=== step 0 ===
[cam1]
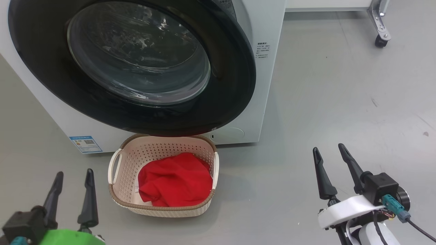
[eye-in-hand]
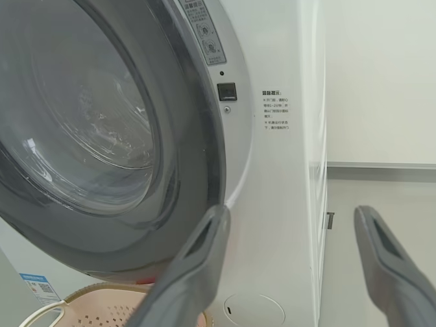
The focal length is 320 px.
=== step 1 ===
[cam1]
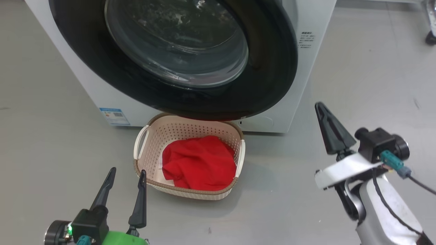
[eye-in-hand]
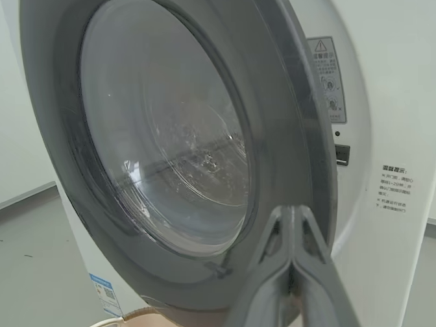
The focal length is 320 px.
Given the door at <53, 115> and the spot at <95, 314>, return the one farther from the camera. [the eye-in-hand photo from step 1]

the spot at <95, 314>

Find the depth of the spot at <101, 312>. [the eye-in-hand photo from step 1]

roughly 30 inches

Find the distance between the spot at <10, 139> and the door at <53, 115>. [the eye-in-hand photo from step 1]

roughly 32 inches

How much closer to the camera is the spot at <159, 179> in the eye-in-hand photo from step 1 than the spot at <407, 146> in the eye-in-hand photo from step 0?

16 inches

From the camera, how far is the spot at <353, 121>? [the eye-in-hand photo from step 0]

roughly 37 inches

